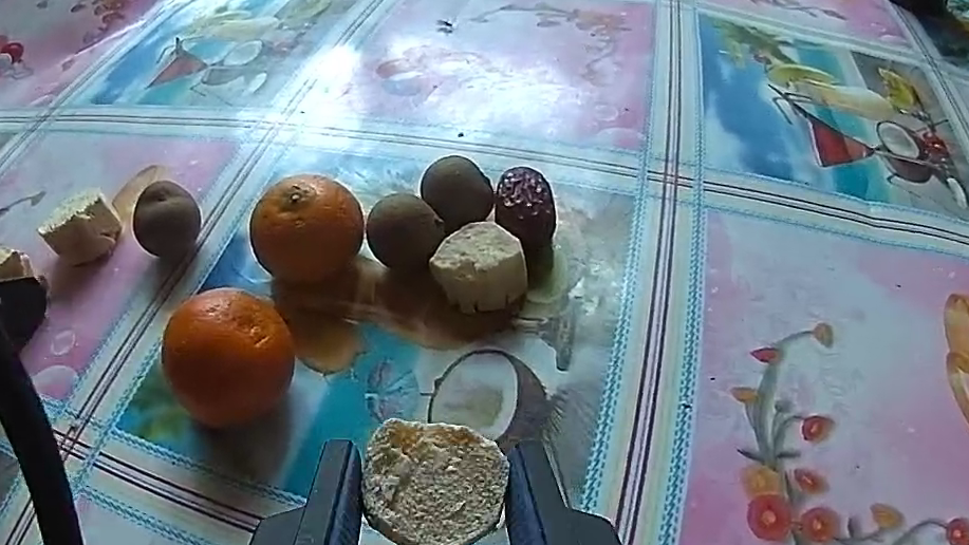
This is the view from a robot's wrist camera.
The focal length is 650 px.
Image-space vertical direction needed to move the brown round fruit at (402, 227) onto the rounder pale chunk at (436, 484): up or down? down
Is the brown round fruit at (402, 227) too wide to fit between the fingers when they open to 41 millimeters? Reply YES or NO. NO
versus the rounder pale chunk at (436, 484), is the brown round fruit at (402, 227) farther or closer in camera depth? farther
